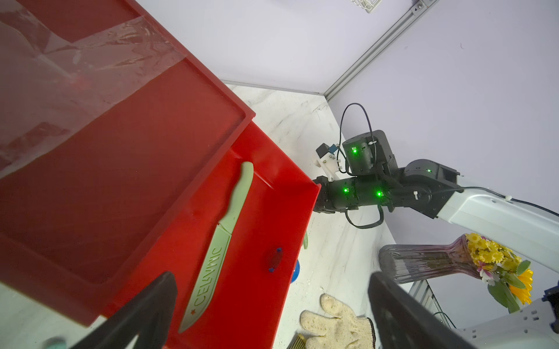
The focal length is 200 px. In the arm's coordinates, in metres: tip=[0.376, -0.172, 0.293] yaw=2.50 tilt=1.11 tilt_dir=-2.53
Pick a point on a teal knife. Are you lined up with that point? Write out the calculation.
Teal knife: at (206, 281)
Going straight down, the gripper lands at: (204, 292)
Offset right in the picture ≈ 0.001 m
Offset up in the picture ≈ 0.009 m
Picture right, in the arm's axes = (cos(yaw), sin(yaw)) = (cos(2.50), sin(2.50)) = (-0.801, 0.598)
Picture up, in the arm's axes = (-sin(yaw), cos(yaw)) = (-0.598, -0.801)
Move = offset right × picture right + offset up × picture up = 0.001 × (-0.801, 0.598) + 0.009 × (-0.598, -0.801) = (-0.006, -0.007) m
Goal = tip + move = (0.376, -0.172) + (-0.006, -0.007) = (0.370, -0.179) m
Distance to move = √((-0.006)² + (-0.007)²) = 0.009 m
Lined up (within 0.02 m)? 0.009 < 0.02, so yes
